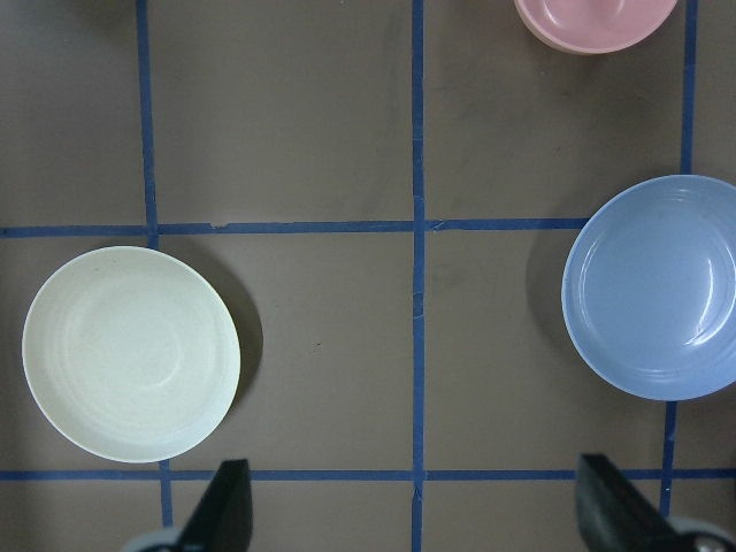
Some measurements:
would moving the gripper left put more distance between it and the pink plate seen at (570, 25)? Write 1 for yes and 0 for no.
1
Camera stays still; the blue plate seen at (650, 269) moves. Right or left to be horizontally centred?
Left
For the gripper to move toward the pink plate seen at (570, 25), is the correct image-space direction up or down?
Up
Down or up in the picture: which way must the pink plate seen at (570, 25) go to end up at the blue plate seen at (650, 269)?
Down
